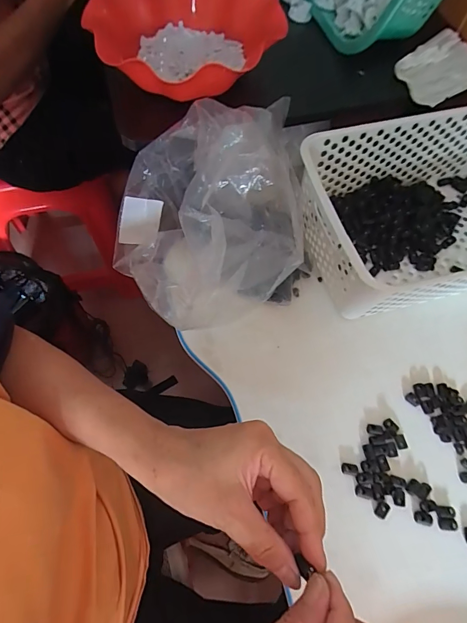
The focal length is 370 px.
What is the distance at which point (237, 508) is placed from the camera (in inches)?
9.09

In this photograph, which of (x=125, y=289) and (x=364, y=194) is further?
(x=125, y=289)

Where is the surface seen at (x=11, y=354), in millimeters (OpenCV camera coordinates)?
(-198, 38, 320)

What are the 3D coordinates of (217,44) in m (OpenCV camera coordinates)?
(-0.025, -0.382, 0.529)

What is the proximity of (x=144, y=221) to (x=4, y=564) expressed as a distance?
0.364 meters

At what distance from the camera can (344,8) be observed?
0.546 meters

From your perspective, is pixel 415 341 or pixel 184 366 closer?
pixel 415 341

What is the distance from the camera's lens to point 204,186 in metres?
0.340

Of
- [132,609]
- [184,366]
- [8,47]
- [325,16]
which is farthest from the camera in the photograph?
[184,366]

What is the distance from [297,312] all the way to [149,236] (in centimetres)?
21.0

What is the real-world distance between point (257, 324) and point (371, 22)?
45.0 centimetres

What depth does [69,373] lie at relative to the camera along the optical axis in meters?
0.320

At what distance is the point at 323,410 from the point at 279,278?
0.164 m

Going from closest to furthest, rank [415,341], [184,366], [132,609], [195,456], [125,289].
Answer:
[195,456] → [132,609] → [415,341] → [125,289] → [184,366]

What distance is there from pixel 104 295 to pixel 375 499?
888 mm

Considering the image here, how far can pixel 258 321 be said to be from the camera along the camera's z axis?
45.4cm

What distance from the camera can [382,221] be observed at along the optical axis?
1.692 ft

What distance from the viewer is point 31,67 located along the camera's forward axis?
1.774ft

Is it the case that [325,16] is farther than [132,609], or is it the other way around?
[325,16]

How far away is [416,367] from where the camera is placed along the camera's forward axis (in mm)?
451

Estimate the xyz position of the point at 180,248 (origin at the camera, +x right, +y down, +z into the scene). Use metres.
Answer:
(-0.072, -0.084, 0.491)

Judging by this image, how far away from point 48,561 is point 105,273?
32.42 inches

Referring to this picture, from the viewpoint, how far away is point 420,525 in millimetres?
380
